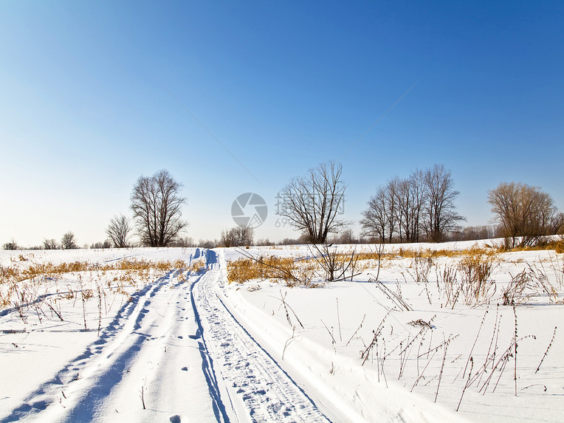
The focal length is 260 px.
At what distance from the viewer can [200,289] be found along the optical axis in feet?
26.8

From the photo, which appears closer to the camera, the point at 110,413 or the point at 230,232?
the point at 110,413

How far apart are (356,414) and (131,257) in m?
19.4

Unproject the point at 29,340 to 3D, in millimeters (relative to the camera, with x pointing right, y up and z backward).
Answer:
(-2998, -1545, -3134)

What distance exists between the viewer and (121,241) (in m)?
46.6

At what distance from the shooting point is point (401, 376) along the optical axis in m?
2.13

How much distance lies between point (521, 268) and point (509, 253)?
249 inches

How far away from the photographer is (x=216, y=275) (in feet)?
39.2

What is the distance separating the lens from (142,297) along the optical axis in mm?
6442

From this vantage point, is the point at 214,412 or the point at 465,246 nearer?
the point at 214,412

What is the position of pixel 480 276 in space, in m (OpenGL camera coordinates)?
(3.29, -1.09, -4.20)

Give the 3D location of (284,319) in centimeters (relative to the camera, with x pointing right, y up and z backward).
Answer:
(4, -175, -415)

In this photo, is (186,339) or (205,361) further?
(186,339)

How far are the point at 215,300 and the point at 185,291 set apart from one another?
5.77 ft

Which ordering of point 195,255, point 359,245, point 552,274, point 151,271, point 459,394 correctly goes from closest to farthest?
point 459,394 < point 552,274 < point 151,271 < point 195,255 < point 359,245

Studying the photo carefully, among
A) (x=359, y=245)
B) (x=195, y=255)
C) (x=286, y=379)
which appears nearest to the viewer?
(x=286, y=379)

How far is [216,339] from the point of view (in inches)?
148

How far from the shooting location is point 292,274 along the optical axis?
26.2 ft

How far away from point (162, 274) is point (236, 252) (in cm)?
1116

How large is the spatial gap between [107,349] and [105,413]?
1414 mm

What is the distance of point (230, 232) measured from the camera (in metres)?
48.8

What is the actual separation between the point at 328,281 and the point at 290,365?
4.62 metres

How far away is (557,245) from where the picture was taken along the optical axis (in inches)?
384
